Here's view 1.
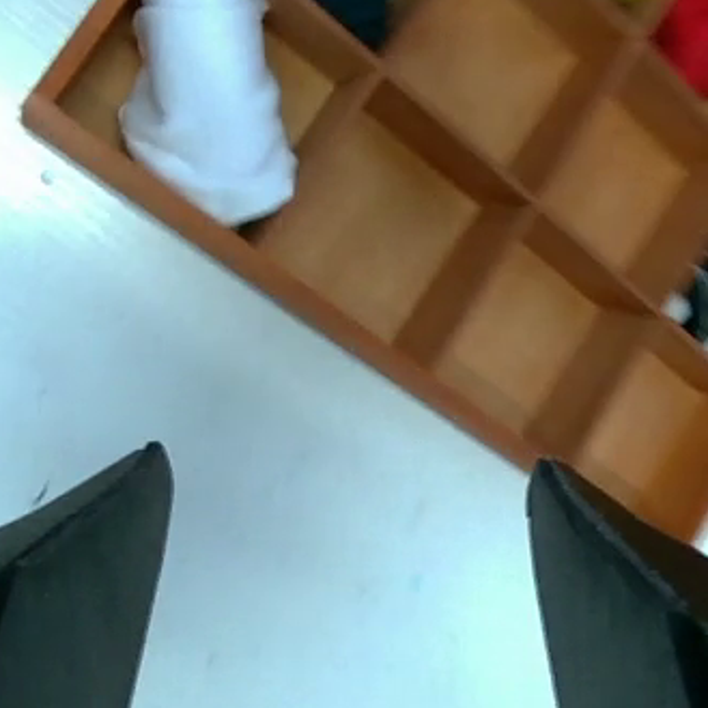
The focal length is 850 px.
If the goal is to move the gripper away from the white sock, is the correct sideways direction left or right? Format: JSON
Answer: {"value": "right"}
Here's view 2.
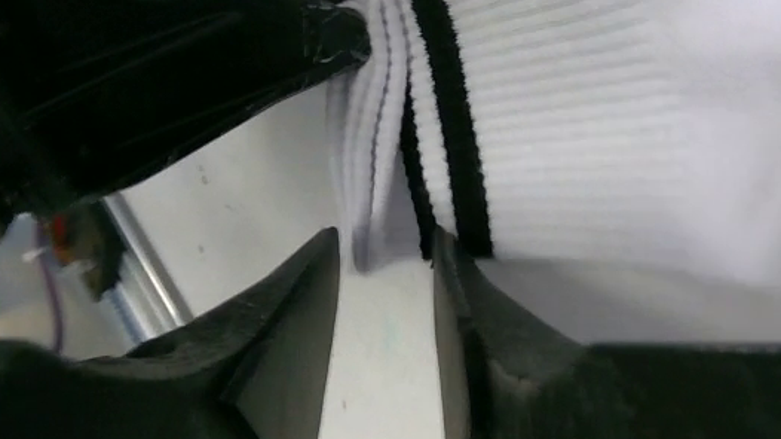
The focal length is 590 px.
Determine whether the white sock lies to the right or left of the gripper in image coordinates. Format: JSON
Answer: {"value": "right"}
